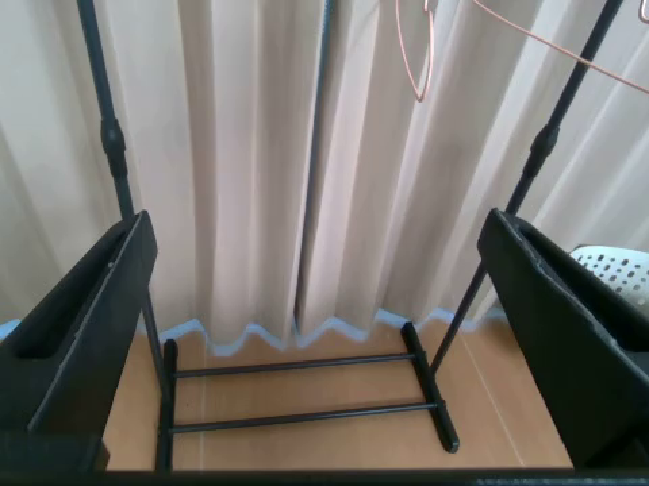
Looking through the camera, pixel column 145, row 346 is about 1334 mm away.
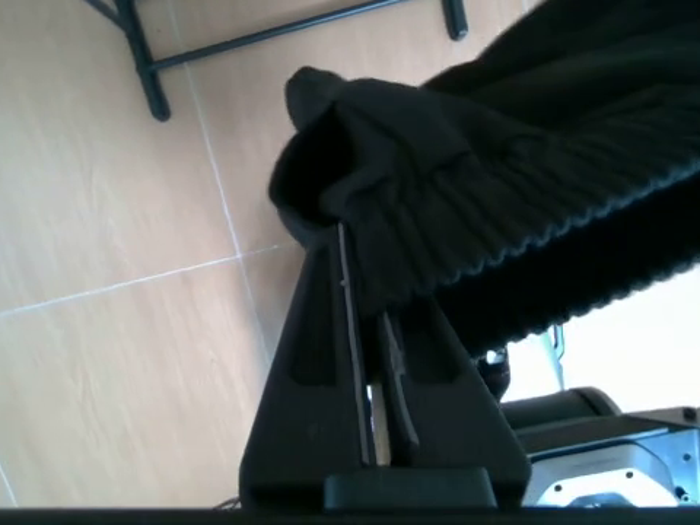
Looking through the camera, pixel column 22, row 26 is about 1081 mm away.
